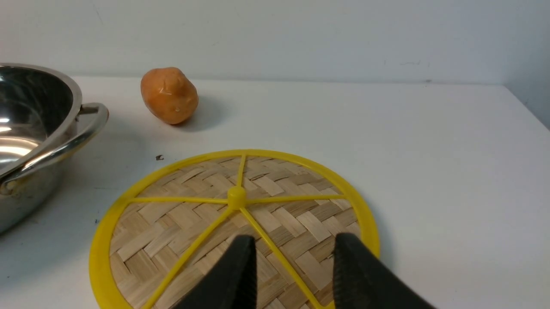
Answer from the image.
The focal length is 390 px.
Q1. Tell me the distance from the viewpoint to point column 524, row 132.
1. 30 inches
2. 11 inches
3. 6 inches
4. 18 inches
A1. 4.

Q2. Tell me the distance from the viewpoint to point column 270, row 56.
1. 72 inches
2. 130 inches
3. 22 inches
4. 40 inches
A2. 3.

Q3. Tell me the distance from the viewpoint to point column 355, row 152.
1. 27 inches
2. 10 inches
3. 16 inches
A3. 3.

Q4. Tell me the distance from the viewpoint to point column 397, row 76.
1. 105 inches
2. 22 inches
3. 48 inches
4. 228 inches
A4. 2.

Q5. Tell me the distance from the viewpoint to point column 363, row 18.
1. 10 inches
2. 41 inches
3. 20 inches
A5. 3.

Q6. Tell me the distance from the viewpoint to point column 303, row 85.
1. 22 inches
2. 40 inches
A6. 1.

